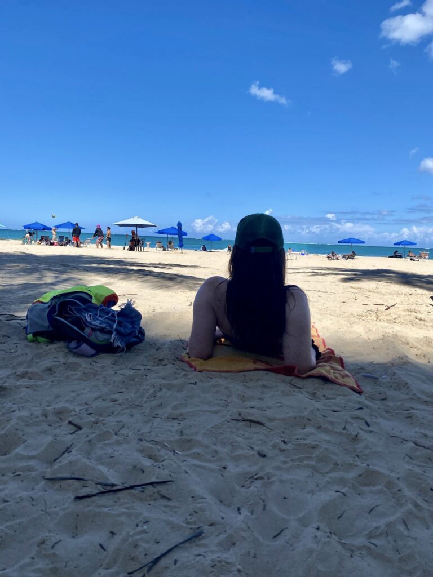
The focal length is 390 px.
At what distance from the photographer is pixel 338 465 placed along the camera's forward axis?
72.1 inches

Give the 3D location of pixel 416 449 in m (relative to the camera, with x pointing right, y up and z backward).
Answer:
(1.02, -0.82, -2.01)

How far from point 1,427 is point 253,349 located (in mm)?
1753

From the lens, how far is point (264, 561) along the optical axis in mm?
1286

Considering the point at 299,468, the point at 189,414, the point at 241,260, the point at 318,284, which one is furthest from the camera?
the point at 318,284

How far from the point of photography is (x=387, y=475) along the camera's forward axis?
5.73 feet

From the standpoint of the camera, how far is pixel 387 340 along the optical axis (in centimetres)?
404

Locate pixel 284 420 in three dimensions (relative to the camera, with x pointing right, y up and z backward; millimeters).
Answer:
(384, -743, -2219)

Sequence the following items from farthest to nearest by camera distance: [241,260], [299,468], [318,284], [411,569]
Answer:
[318,284] → [241,260] → [299,468] → [411,569]

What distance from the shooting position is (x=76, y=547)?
51.6 inches

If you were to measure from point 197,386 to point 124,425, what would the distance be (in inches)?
25.7

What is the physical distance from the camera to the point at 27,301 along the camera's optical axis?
5160 millimetres

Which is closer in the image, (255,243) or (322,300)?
(255,243)

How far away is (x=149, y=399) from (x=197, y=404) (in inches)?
12.5

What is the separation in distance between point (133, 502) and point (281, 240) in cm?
180

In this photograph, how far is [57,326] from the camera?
3.38m

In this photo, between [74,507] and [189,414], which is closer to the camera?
[74,507]

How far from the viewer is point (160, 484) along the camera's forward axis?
5.32 feet

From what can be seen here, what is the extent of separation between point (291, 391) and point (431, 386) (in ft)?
3.79

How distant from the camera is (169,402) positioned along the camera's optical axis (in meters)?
2.43

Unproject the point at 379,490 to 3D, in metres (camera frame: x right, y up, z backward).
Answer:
(0.69, -0.86, -1.67)

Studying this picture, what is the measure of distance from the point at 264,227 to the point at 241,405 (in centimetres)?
115
